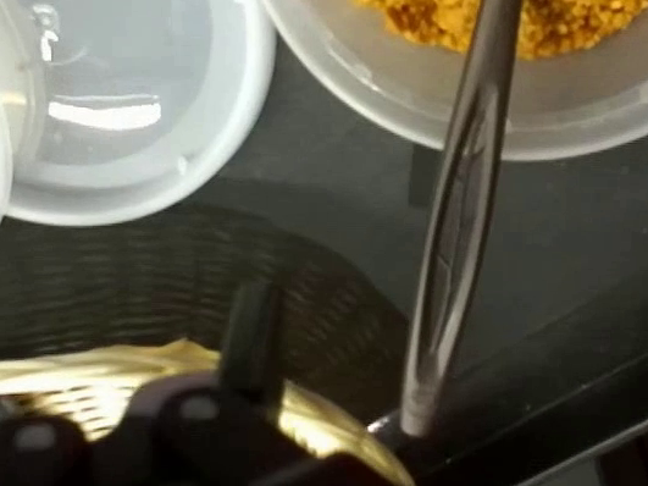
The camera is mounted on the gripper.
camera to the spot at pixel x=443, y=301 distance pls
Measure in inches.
8.2 inches or so.

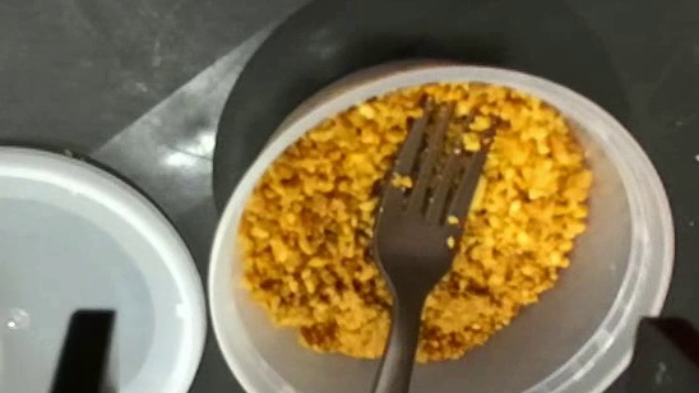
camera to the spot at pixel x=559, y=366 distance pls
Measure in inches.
10.9 inches or so.

